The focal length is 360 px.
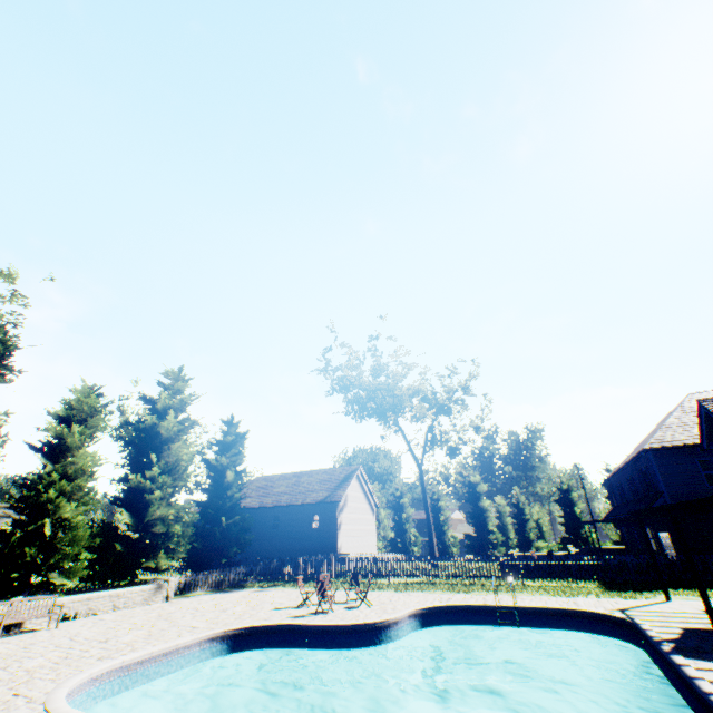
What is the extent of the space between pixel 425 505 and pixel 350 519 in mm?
9848

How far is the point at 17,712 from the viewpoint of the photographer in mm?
6461

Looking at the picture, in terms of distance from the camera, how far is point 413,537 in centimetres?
4981

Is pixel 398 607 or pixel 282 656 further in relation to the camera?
pixel 398 607

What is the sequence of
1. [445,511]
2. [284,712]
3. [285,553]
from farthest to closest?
[445,511]
[285,553]
[284,712]

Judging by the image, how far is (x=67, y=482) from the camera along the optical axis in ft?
57.3

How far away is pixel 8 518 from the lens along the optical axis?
104 feet

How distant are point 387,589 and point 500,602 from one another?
6.81 meters

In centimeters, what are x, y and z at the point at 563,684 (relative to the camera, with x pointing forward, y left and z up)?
(1251, -725, -1151)

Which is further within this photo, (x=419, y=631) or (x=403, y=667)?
(x=419, y=631)

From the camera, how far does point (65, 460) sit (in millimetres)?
17672

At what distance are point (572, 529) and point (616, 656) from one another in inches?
1458

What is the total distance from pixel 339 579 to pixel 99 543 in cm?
1453

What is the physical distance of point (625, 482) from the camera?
2962 centimetres

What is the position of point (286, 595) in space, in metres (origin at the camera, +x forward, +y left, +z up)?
(18.44, 3.60, -12.36)

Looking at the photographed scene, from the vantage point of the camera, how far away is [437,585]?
19.7m

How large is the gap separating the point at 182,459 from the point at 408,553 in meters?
38.2

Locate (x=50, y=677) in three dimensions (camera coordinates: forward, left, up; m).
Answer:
(8.09, 6.94, -7.30)

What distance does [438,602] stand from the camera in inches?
600

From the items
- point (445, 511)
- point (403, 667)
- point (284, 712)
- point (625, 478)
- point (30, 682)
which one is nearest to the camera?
point (30, 682)

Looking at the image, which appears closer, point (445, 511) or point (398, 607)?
point (398, 607)

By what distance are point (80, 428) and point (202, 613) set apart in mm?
10795

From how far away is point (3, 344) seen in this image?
15328 mm
